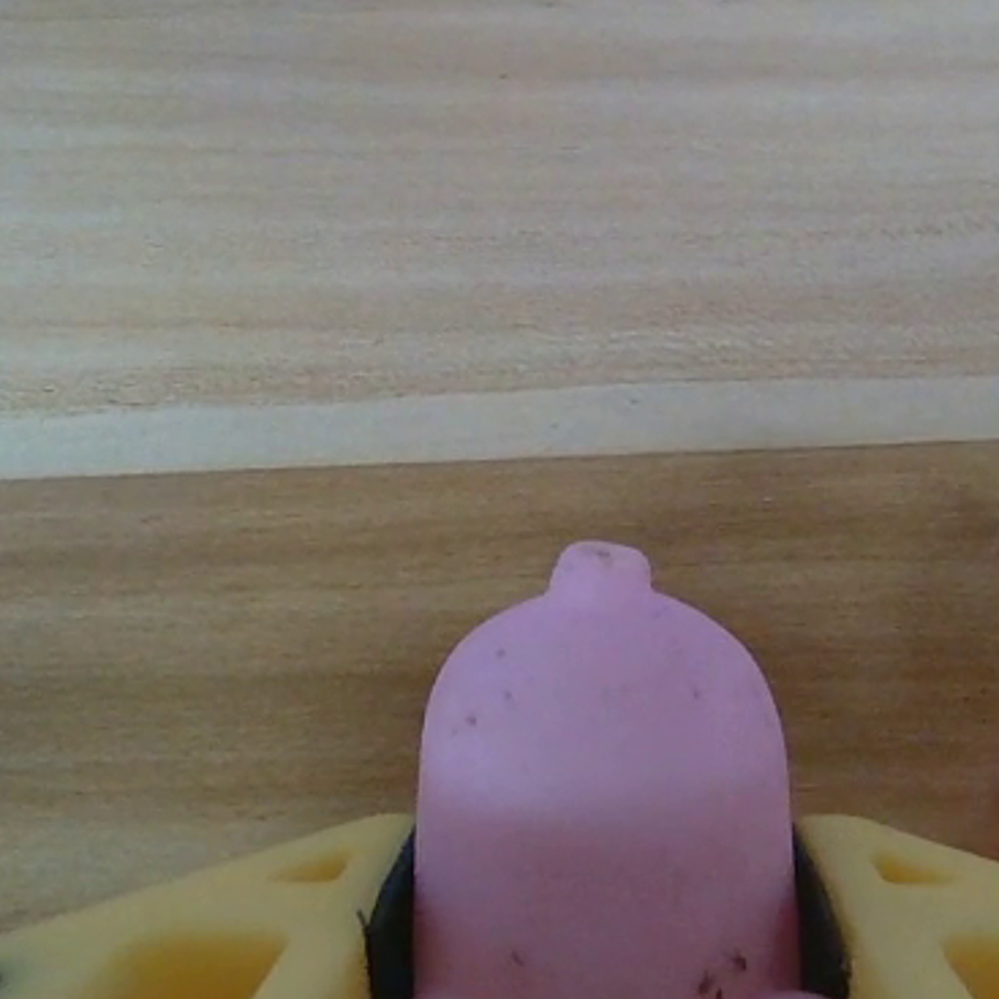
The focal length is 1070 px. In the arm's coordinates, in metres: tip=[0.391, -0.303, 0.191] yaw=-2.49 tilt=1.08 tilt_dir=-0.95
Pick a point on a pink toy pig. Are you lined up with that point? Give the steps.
Pink toy pig: at (608, 918)
Where the gripper would land if it went straight down: (611, 801)
Gap right in the picture ~ -0.001 m
Gap up in the picture ~ -0.013 m
Picture right, in the arm's axes = (cos(yaw), sin(yaw)) = (cos(-2.49), sin(-2.49)) = (-0.795, -0.606)
Picture up, in the arm's axes = (-sin(yaw), cos(yaw)) = (0.606, -0.795)
Move = gap right * picture right + gap up * picture up = -0.001 * (-0.795, -0.606) + (-0.013) * (0.606, -0.795) = (-0.007, 0.011) m
New position = tip + move = (0.391, -0.303) + (-0.007, 0.011) = (0.384, -0.292) m
Length of the move = sqrt((-0.007)**2 + 0.011**2) = 0.013 m
Lined up (within 0.02 m)? 0.013 < 0.02, so yes
